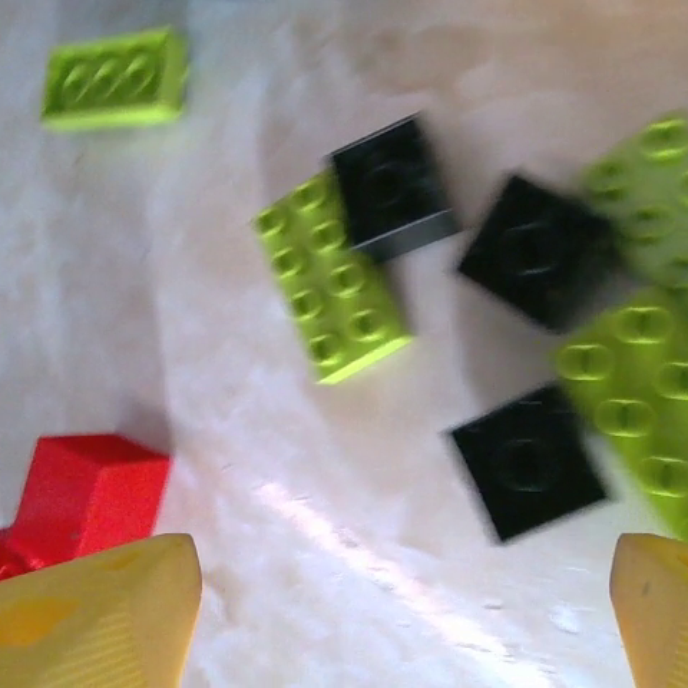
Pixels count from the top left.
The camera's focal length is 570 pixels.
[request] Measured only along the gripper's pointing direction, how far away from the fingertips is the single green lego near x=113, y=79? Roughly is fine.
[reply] It's 18cm.
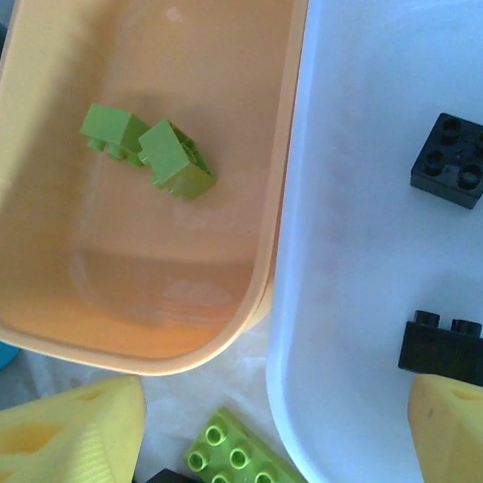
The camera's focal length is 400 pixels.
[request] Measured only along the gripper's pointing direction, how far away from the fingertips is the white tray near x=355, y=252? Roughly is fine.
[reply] It's 11cm.
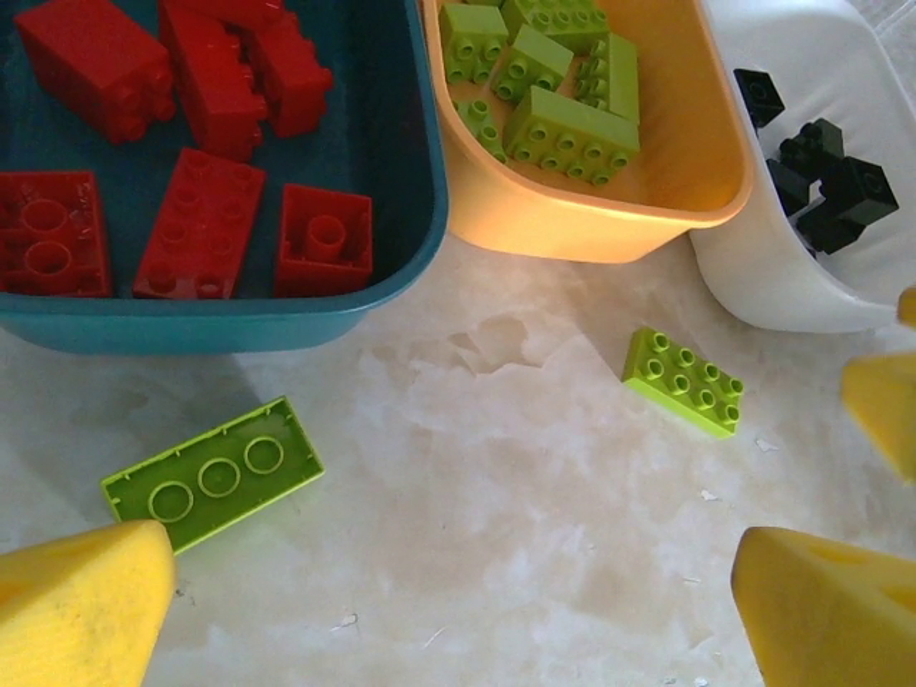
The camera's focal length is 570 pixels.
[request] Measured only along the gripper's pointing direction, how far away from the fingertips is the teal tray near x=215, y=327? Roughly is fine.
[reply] It's 8cm.
